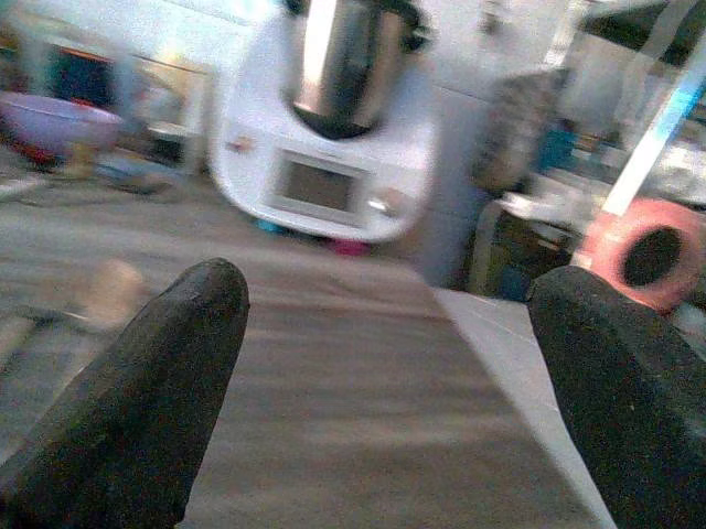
The image puts the surface at column 327, row 278 at a depth of 44 centimeters.
The surface at column 611, row 243 is more remote from the camera than the surface at column 312, row 507 by 31 centimeters.
In camera coordinates, the surface at column 479, row 451 has a depth of 25 centimeters.
